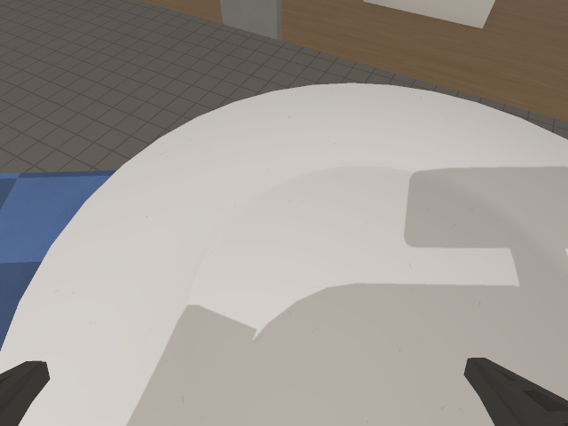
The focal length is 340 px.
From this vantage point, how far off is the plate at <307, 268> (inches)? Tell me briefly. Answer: Roughly 5.4 inches from the viewpoint.
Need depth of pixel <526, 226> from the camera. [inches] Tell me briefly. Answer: 5.9 inches, roughly.
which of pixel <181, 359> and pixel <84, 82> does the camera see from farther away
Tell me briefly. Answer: Pixel <84, 82>, it's more distant.
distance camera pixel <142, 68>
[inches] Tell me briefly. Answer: I'd estimate 9.1 inches.
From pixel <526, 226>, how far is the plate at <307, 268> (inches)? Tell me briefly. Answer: They're about 3.9 inches apart.
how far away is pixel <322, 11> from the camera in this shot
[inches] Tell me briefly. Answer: 82.7 inches from the camera.
